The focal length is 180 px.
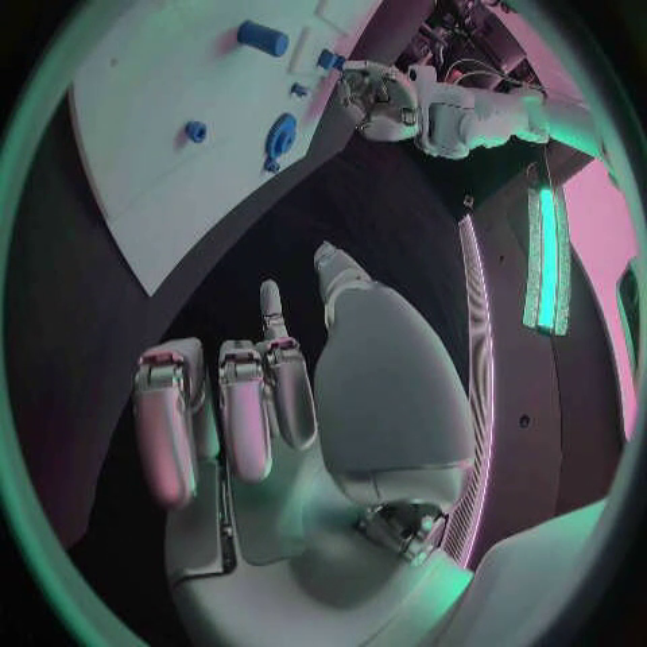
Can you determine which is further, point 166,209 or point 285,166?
point 285,166

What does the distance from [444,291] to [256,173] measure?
1.418m

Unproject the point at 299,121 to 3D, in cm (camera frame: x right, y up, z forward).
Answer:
(-3.1, 27.6, 23.9)

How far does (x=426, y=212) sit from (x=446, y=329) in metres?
1.008

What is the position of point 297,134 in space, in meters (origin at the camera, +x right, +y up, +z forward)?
(-0.038, 0.273, 0.261)

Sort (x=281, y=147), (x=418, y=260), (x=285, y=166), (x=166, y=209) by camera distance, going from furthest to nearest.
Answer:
(x=418, y=260) > (x=285, y=166) > (x=281, y=147) > (x=166, y=209)

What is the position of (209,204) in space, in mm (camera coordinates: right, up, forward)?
(-136, 119, 187)

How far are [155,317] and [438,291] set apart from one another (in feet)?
4.813

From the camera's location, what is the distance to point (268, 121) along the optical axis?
17.8 cm

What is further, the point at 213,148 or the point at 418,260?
the point at 418,260

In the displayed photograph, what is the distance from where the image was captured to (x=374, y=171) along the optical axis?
1.253 meters

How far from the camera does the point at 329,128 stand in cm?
36.7

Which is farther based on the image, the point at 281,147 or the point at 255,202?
the point at 255,202

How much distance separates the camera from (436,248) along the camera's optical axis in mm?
1323

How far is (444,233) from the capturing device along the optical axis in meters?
1.525

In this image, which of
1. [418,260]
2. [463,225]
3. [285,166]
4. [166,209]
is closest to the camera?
[166,209]

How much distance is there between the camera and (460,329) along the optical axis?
1163 mm

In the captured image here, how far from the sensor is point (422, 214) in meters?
1.400

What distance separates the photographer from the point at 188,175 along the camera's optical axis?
4.98 inches

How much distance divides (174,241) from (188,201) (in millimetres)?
42

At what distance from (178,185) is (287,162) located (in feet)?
0.835

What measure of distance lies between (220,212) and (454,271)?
185.3cm

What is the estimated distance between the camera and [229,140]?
5.74 inches
